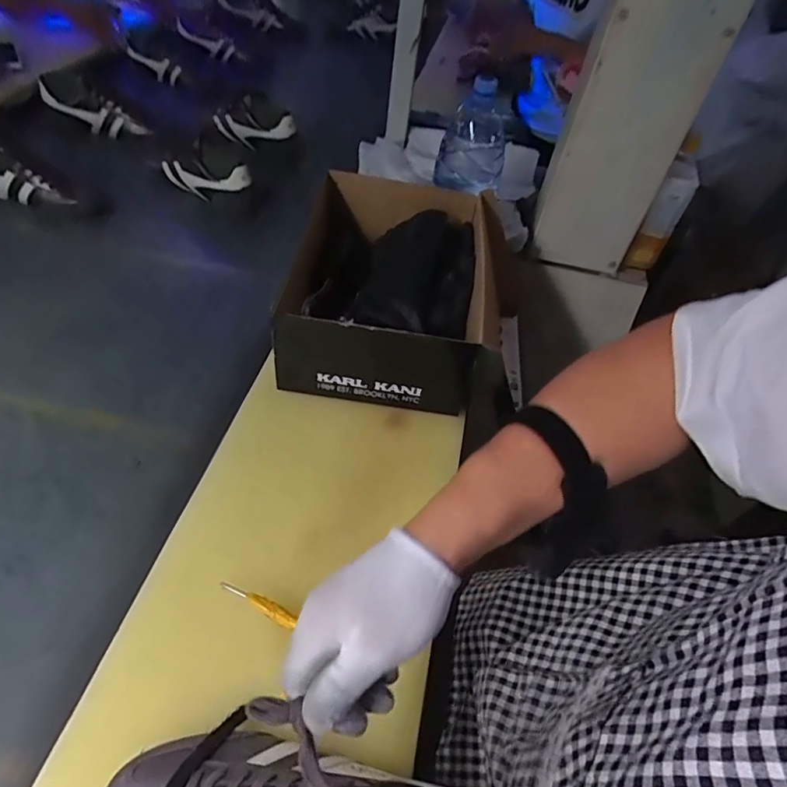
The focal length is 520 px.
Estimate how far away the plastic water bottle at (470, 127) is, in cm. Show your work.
Opposite edges: (489, 76), (461, 191)
Physical size ≈ 17.4 cm
Size in the image = √((489 - 461)² + (191 - 76)²) = 118 px
Depth = focal length × physical size / size in the image = 520 × 17.4 / 118 = 76.7 cm
